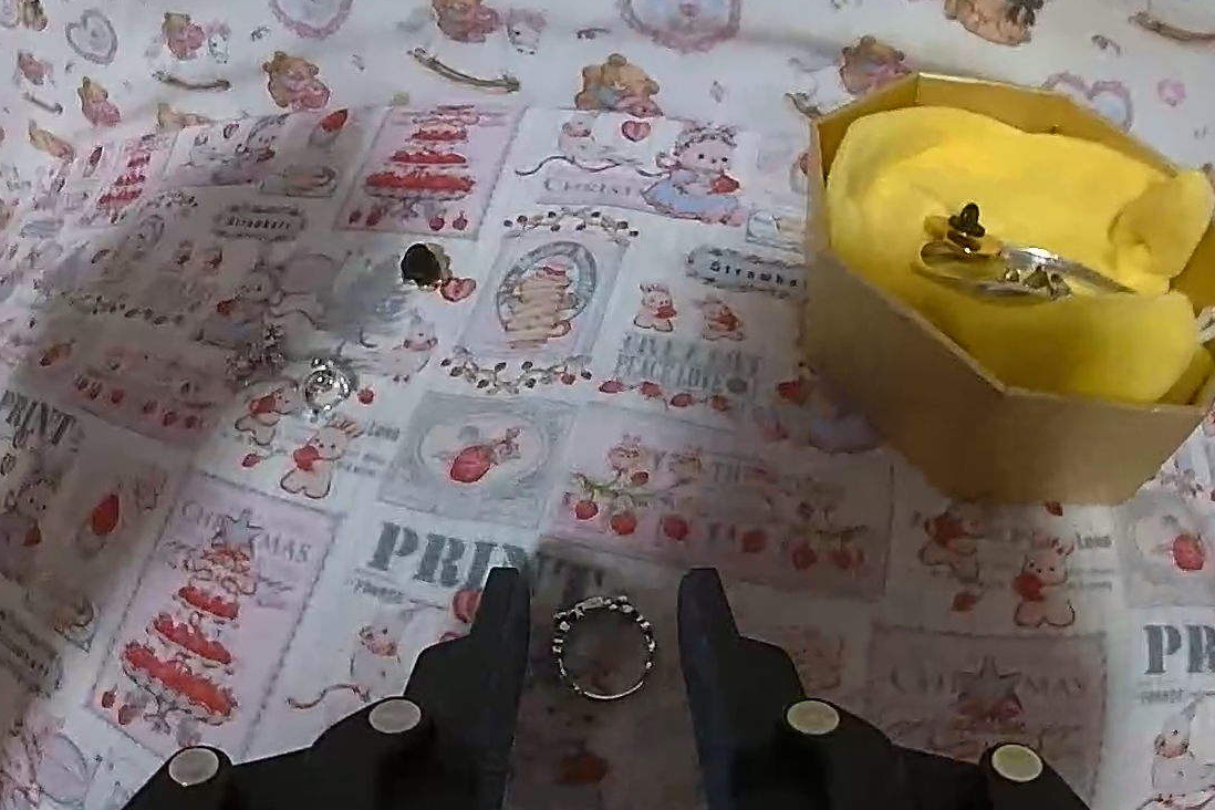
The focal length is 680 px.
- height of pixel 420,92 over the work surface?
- It's 1.7 cm up.
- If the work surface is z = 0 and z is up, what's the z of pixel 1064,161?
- It's 3.2 cm up.
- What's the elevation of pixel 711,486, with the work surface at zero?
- It's 0.0 cm up.
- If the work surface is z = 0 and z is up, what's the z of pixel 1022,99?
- Its height is 4.1 cm.
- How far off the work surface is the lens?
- It's 13.3 cm up.
